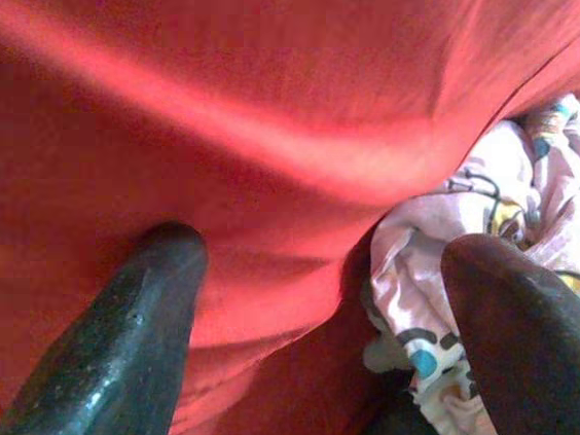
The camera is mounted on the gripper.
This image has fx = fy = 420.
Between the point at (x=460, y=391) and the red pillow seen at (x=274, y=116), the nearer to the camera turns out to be the red pillow seen at (x=274, y=116).
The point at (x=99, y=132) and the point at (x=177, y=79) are 1.7cm apart.
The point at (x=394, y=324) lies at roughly 36.0cm from the camera.
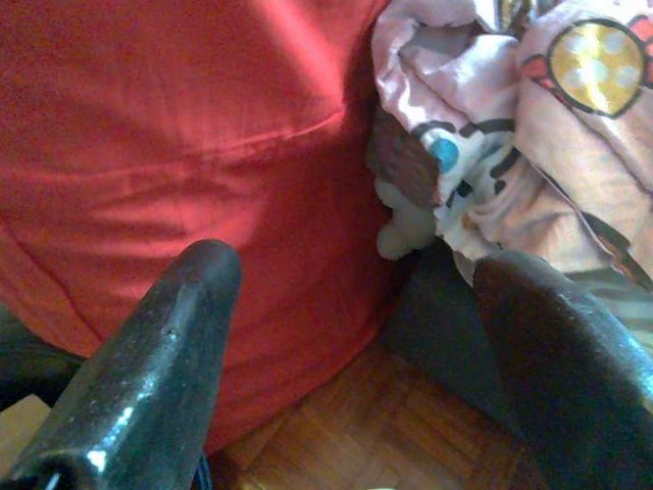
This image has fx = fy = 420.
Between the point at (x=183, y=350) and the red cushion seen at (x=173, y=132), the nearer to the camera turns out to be the point at (x=183, y=350).
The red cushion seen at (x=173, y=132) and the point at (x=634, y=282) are 32.8cm apart.
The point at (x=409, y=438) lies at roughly 58.8cm from the camera.
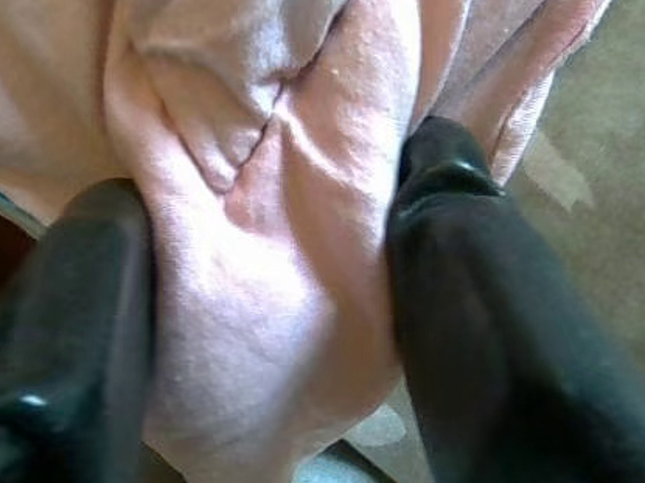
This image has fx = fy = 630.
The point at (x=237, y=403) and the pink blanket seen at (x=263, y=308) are 1.4cm apart.
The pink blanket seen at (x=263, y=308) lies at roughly 8.0cm from the camera.
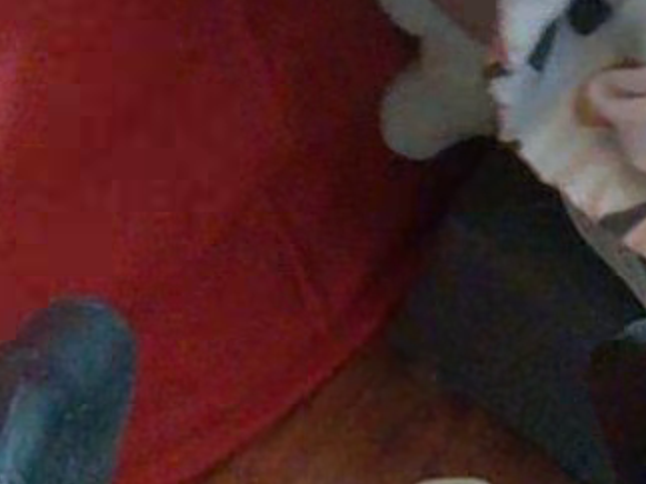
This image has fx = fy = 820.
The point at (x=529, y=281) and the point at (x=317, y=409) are 23.4cm apart.
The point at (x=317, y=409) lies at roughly 57.0cm from the camera.
